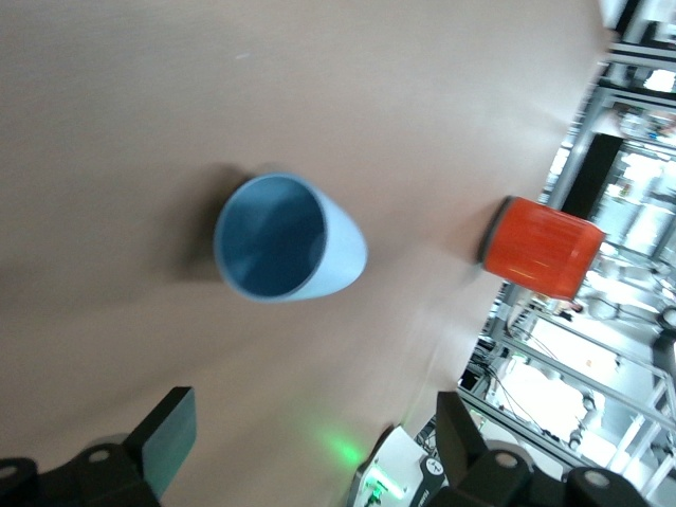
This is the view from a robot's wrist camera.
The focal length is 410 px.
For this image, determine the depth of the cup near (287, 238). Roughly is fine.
31 centimeters

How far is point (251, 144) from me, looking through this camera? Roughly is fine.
25 centimeters

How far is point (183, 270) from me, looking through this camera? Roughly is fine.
25 centimeters

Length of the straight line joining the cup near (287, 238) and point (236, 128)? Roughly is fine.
9 centimeters

